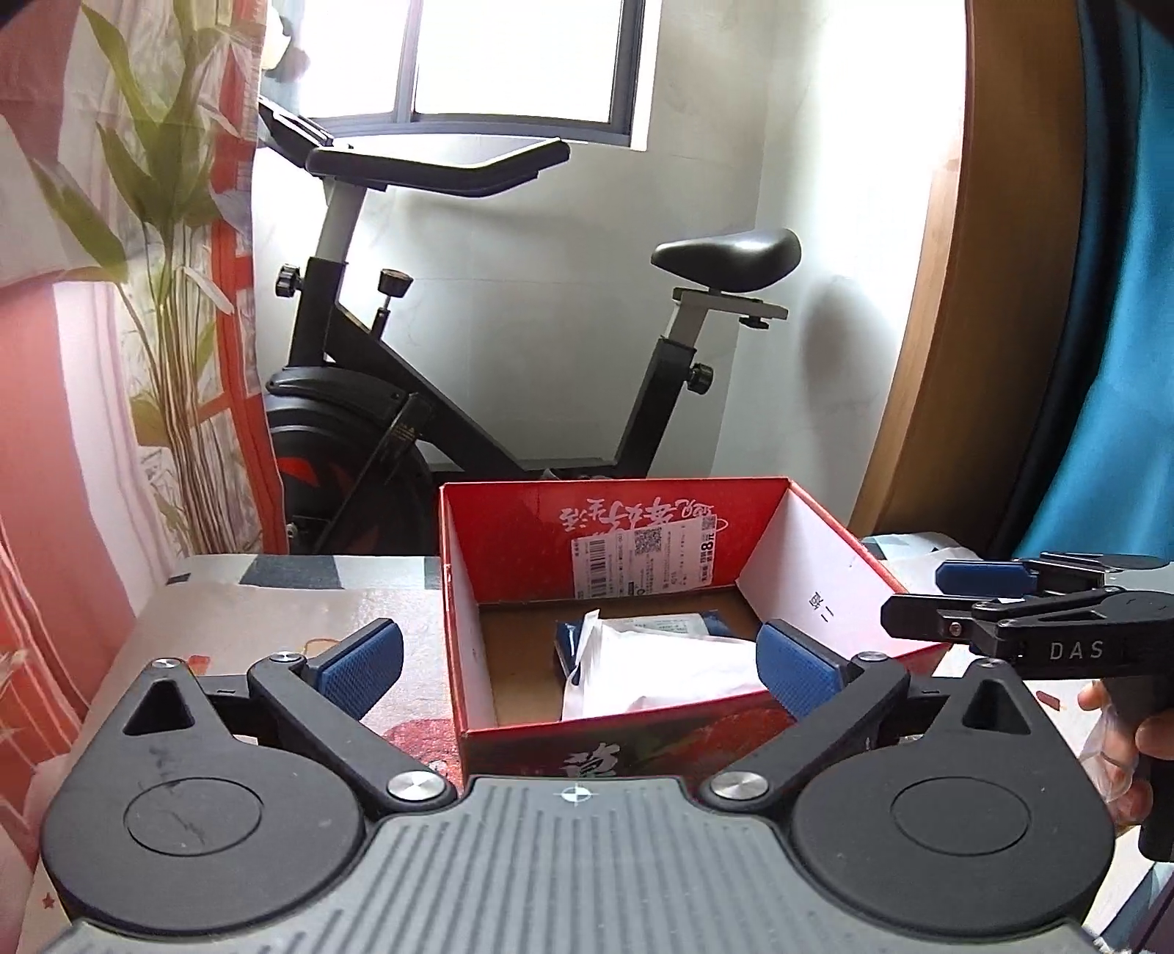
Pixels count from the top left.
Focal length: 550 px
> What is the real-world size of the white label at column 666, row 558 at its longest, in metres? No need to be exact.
0.13
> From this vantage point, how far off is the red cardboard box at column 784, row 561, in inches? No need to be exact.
18
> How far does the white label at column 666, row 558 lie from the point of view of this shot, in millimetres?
477
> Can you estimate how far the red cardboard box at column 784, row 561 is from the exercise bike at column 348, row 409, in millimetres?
692
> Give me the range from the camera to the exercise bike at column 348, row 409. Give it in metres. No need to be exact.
0.83
